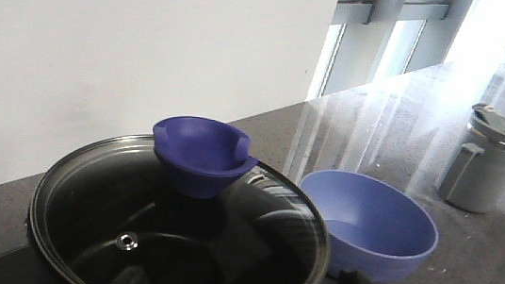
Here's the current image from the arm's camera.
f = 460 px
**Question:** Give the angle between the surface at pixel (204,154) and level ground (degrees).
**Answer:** 14

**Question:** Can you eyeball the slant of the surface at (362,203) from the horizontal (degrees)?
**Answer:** 70

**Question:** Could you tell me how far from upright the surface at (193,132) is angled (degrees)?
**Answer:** 57

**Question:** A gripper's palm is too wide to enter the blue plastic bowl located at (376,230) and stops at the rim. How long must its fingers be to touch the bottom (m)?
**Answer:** 0.060

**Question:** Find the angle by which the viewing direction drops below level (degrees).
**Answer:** 27

